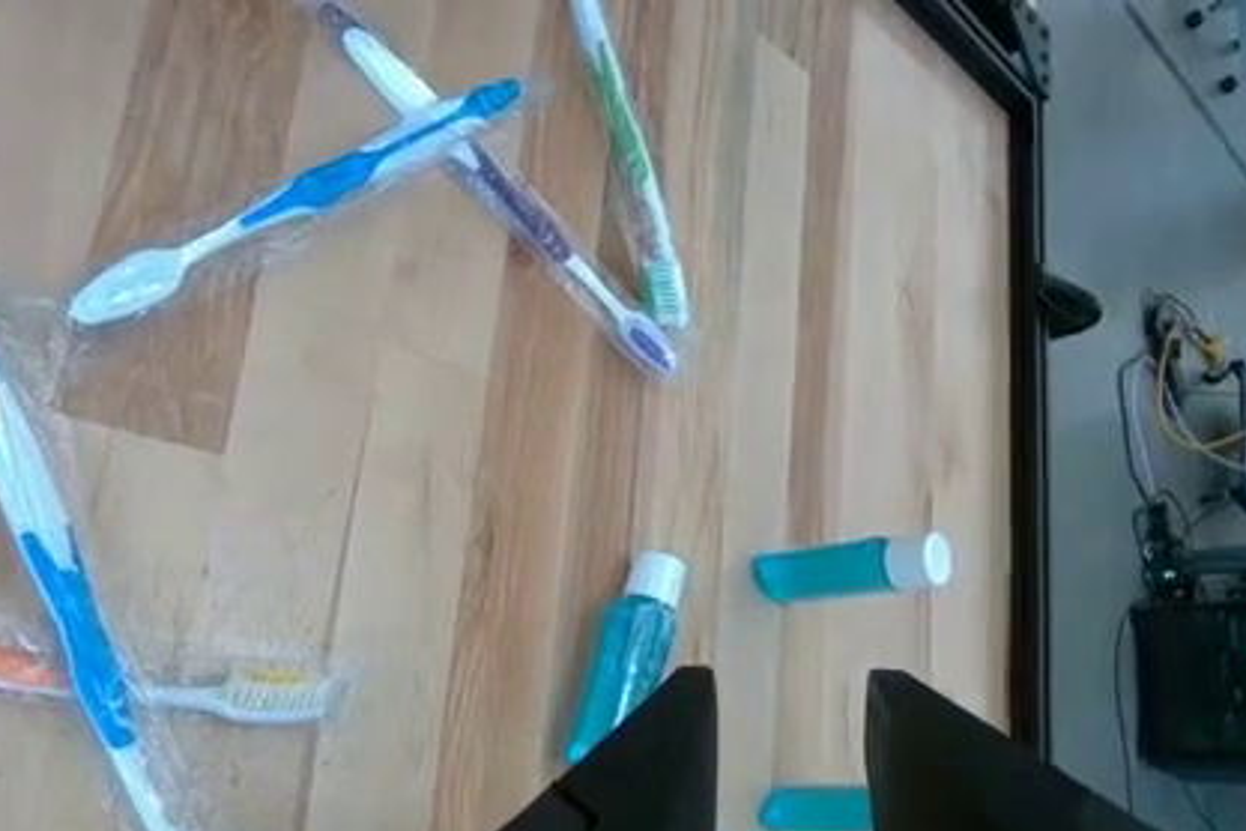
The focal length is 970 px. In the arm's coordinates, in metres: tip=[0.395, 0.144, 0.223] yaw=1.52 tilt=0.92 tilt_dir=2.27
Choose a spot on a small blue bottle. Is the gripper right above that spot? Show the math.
Small blue bottle: pixel (868, 566)
Spot straight below the gripper: (161, 733)
Gap right in the picture: about 0.256 m
Gap up in the picture: about 0.075 m
Picture right, in the arm's axes = (cos(yaw), sin(yaw)) = (cos(1.52), sin(1.52)) = (0.051, 0.999)
Picture up, in the arm's axes = (-sin(yaw), cos(yaw)) = (-0.999, 0.051)
Move = gap right * picture right + gap up * picture up = 0.256 * (0.051, 0.999) + 0.075 * (-0.999, 0.051) = (-0.062, 0.260) m
New position = tip + move = (0.395, 0.144) + (-0.062, 0.260) = (0.333, 0.404) m
Length of the move = sqrt((-0.062)^2 + 0.260^2) = 0.267 m
Lined up (within 0.02 m)? 0.267 >= 0.02, so no
